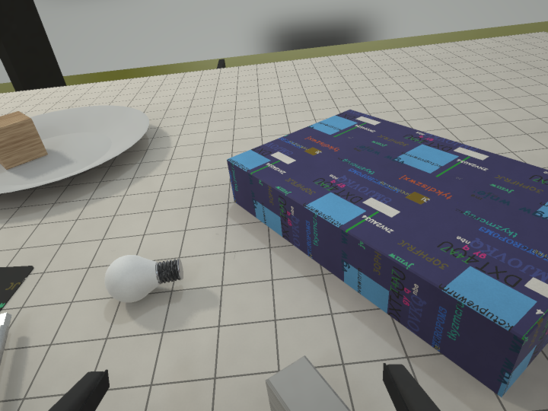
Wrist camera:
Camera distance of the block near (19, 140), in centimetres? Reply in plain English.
Along the camera's viewing axis, the block near (19, 140) is 41.2 centimetres out.
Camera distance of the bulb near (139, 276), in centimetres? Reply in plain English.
Along the camera's viewing axis, the bulb near (139, 276) is 23.0 centimetres out.
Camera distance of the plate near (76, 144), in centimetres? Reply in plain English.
Along the camera's viewing axis, the plate near (76, 144) is 45.8 centimetres out.
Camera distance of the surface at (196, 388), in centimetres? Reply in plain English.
Along the camera's viewing axis, the surface at (196, 388) is 19.1 centimetres out.
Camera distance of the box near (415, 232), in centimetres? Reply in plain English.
Along the camera's viewing axis, the box near (415, 232) is 20.9 centimetres out.
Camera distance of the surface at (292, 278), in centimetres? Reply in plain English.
Along the camera's viewing axis, the surface at (292, 278) is 24.7 centimetres out.
